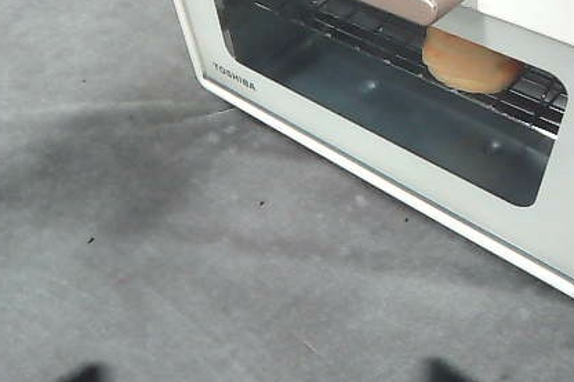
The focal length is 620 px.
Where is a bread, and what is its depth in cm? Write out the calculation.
Position in the image: (461, 64)
Edge pixels: (422, 49), (509, 84)
Span in the image = √((509 - 422)² + (84 - 49)²) = 94 px
Actual span ≈ 5.0 cm
Distance = focal length × actual span / span in the image = 620 × 5.0 / 94 = 33.0 cm
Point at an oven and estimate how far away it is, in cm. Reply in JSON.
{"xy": [491, 91], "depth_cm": 33.8}
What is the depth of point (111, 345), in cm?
39.0
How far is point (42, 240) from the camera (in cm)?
45.0
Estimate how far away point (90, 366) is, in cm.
38.4
